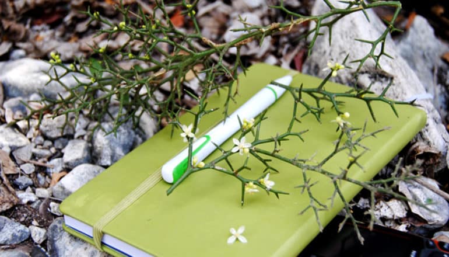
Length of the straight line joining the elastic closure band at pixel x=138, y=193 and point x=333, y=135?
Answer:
Approximately 16 cm.
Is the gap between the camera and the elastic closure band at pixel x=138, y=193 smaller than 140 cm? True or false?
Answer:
True.
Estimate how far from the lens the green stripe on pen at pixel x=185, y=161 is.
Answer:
The camera is 57 cm from the green stripe on pen at pixel x=185, y=161.
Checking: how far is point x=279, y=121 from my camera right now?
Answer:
Somewhere near 64 cm.
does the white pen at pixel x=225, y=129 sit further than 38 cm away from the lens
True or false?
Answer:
True.
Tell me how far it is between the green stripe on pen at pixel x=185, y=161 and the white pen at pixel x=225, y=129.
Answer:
It comes to 5 cm.
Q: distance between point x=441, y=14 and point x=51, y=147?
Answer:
It comes to 46 cm.
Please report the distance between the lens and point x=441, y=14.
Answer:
Approximately 89 cm.
